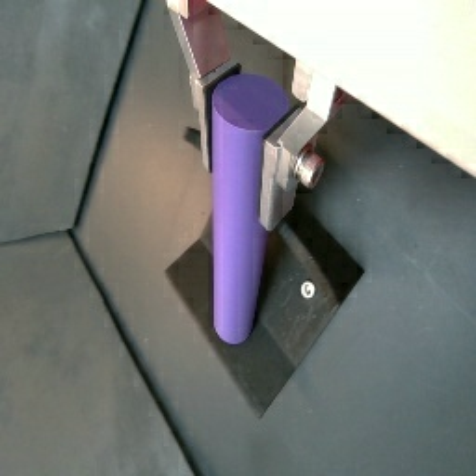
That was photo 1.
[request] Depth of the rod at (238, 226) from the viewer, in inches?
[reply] approximately 6 inches
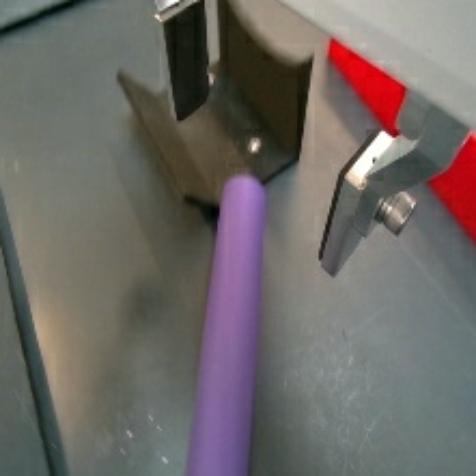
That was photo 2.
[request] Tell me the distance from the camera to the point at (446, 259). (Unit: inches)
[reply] approximately 9 inches
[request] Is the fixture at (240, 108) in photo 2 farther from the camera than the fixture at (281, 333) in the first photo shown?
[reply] yes
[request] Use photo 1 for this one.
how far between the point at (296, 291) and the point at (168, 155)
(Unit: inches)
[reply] approximately 6 inches
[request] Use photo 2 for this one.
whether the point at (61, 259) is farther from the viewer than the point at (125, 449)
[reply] yes
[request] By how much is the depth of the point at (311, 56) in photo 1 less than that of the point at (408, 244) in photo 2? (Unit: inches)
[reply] 7 inches
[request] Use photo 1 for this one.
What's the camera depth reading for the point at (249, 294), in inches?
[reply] approximately 8 inches
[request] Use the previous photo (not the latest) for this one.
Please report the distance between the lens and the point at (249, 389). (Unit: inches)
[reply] approximately 9 inches
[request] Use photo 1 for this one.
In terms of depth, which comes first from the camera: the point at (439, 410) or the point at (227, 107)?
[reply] the point at (227, 107)
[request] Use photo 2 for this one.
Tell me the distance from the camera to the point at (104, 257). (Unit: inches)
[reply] approximately 10 inches
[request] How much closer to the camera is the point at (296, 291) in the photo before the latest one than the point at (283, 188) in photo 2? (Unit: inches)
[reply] 2 inches
